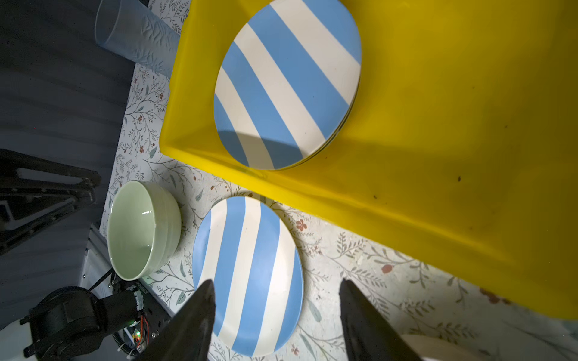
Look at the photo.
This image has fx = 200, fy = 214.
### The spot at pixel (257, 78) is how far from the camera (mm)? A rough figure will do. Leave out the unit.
263

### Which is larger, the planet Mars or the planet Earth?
Earth is larger than Mars.

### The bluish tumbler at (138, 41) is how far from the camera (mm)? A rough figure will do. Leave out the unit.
293

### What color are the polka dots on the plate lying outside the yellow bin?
It has stripes, not polka dots

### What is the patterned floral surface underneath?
The floral surface is under the yellow bin, a striped plate and a pale green cup.

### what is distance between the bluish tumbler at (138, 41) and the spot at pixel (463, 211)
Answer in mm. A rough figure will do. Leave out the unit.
439

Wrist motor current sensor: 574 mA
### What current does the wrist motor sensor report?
574 mA

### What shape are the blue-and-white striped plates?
Round

